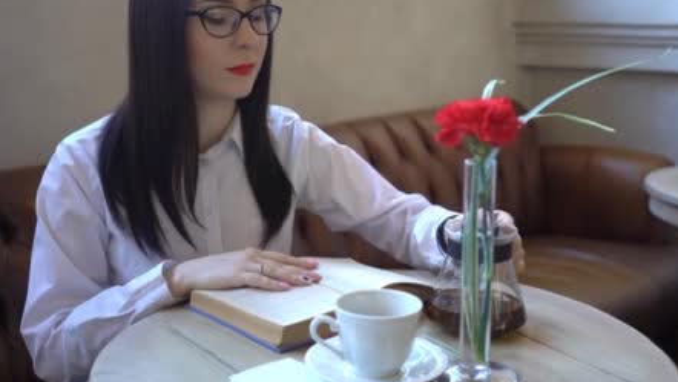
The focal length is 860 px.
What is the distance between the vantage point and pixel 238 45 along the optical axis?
1.35 metres

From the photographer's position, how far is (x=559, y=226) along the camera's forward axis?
2.90 metres

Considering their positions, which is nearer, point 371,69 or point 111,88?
point 111,88

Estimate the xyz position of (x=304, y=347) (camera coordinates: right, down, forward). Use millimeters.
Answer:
(-43, 196, 1090)

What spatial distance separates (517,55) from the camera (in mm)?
3269

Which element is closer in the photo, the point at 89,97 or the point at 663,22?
the point at 89,97

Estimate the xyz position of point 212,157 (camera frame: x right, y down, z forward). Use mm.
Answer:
(-214, -57, 1479)

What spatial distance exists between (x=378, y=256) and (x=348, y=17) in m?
0.76

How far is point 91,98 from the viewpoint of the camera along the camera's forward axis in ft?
6.55

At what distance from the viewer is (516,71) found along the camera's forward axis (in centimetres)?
328

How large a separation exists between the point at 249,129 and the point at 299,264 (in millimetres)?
335

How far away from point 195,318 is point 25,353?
22.7 inches

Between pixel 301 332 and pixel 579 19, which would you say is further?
pixel 579 19

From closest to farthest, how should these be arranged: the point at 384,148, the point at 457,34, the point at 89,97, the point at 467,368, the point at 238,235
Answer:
the point at 467,368 → the point at 238,235 → the point at 89,97 → the point at 384,148 → the point at 457,34

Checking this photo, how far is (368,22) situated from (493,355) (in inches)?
68.9

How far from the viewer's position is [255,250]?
49.4 inches

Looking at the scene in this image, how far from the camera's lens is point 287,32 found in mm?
2423

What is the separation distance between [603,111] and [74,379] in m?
2.31

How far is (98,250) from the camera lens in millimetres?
1354

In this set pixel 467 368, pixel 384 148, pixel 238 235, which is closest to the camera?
pixel 467 368

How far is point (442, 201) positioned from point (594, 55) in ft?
3.09

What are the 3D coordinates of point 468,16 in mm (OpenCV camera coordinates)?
(457, -617, 3026)

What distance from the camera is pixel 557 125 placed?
321 centimetres
